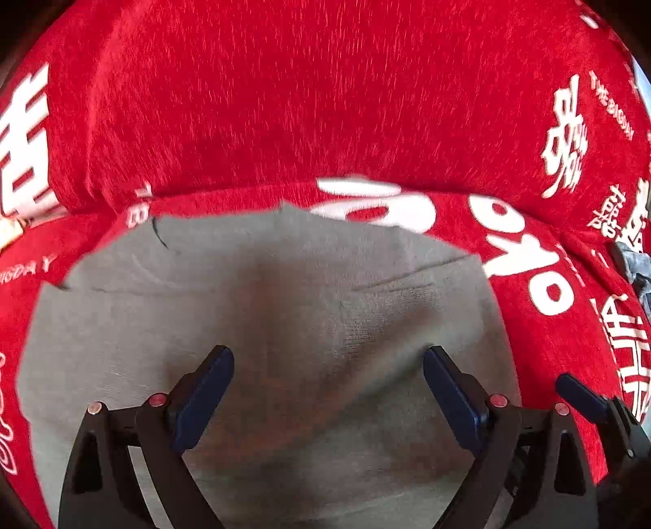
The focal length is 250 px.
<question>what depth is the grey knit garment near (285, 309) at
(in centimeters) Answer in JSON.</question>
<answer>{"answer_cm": 16.7}</answer>
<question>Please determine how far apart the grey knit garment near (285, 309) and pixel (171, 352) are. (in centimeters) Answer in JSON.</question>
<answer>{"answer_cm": 8.6}</answer>
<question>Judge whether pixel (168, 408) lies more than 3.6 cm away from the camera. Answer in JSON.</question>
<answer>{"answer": true}</answer>
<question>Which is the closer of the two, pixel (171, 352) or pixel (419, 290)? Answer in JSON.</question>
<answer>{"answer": "pixel (171, 352)"}</answer>
